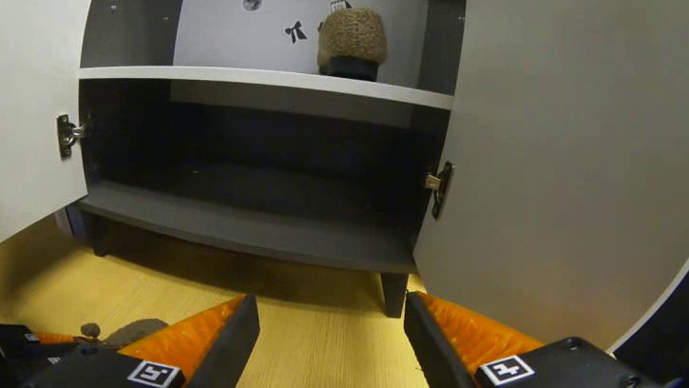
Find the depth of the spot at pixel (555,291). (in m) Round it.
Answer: 0.13 meters.
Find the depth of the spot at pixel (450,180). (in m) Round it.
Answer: 0.28 meters.
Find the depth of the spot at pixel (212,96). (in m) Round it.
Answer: 0.52 meters.
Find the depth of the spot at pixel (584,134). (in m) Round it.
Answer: 0.12 meters.
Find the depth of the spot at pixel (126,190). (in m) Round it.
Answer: 0.37 meters.
